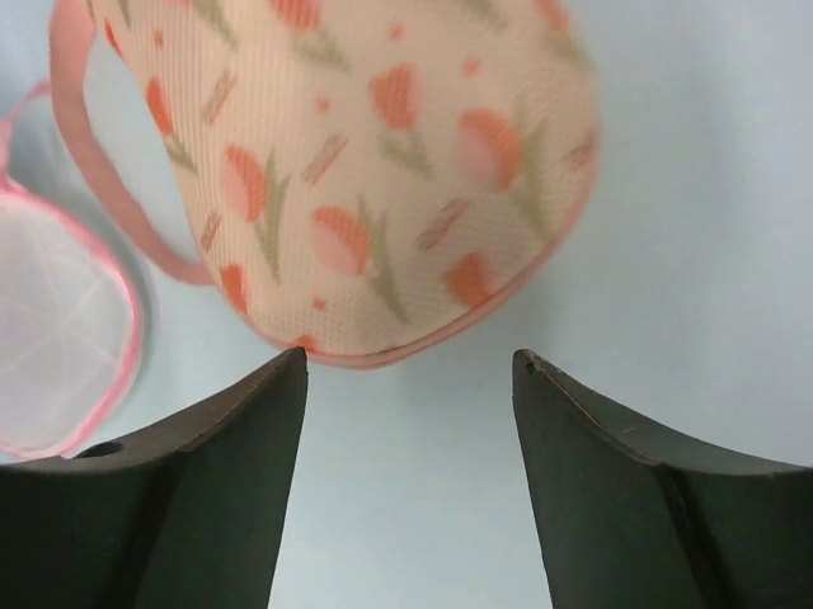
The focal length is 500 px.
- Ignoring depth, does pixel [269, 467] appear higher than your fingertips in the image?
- No.
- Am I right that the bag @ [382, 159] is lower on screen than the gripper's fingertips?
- No.
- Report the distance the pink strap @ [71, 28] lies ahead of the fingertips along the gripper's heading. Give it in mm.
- Around 217 mm to go.
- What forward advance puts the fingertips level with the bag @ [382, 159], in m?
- About 0.081 m along the axis.
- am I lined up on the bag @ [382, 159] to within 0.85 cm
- no
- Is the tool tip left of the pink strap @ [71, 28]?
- no
